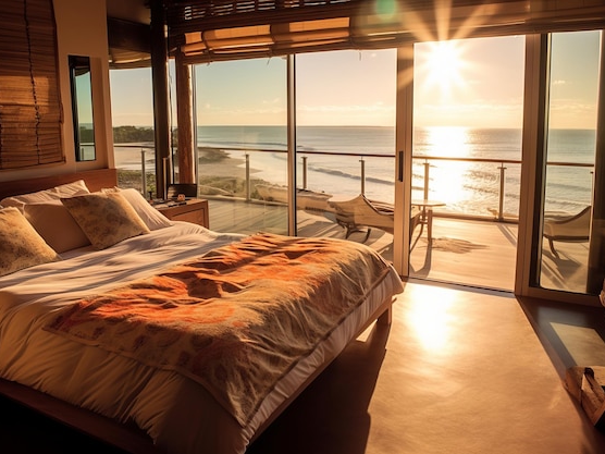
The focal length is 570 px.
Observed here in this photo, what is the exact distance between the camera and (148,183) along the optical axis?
5.73 metres

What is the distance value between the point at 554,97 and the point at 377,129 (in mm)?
1828

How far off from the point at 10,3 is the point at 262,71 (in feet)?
7.56

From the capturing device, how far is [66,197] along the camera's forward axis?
3865 millimetres

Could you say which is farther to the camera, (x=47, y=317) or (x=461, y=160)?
(x=461, y=160)

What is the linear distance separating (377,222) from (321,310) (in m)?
2.72

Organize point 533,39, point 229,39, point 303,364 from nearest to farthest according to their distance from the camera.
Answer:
point 303,364, point 533,39, point 229,39

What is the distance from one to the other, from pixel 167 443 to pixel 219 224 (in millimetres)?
4236

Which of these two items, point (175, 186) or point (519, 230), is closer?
point (519, 230)

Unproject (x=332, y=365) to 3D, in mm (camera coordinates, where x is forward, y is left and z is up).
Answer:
(3295, -174, -803)

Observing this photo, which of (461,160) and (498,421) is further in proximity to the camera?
(461,160)

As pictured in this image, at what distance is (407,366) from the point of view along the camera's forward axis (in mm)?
3255

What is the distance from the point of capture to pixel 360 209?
17.9 ft

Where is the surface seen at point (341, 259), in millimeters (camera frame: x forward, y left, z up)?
(3201, -218, -184)

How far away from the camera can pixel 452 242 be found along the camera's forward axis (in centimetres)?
607

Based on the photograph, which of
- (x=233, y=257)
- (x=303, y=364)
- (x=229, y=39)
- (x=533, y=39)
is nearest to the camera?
(x=303, y=364)

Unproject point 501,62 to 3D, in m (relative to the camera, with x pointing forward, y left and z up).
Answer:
(4.63, -1.63, 1.35)

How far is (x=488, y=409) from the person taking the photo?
277cm

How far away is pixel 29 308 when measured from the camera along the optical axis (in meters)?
2.56

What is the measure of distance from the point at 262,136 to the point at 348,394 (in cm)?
333

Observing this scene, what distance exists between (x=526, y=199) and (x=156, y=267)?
112 inches

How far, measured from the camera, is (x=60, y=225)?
364cm

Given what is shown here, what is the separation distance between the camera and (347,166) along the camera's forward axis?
6181 mm
